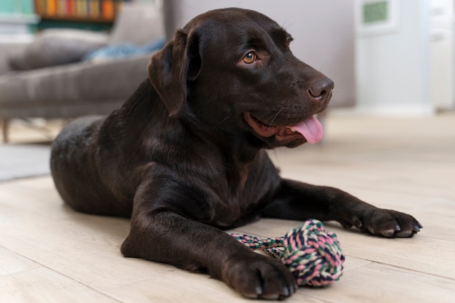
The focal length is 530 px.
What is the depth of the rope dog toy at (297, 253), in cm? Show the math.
Opposite edges: (229, 233), (341, 274)
Actual size: about 24.4 cm
Apparent size = sqrt((341 - 229)^2 + (274 - 233)^2) = 119 px
Distance from the camera = focal length * actual size / apparent size = 530 * 24.4 / 119 = 108.7 cm
